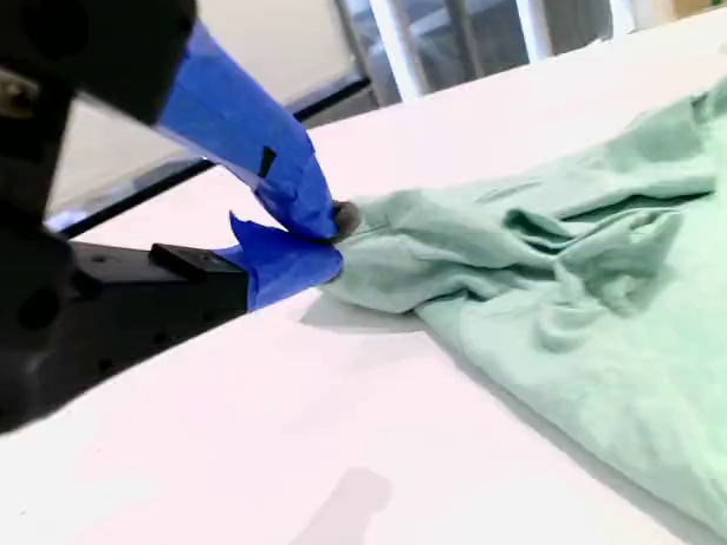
In camera coordinates, the spot at column 628, row 206 has a depth of 0.211 m.
The depth of the spot at column 701, row 253 is 0.165 m.
The photo places the spot at column 532, row 448 at a depth of 0.128 m.
The spot at column 154, row 513 is at a depth of 0.175 m.
The camera depth at the spot at column 592, row 510 is 0.108 m.
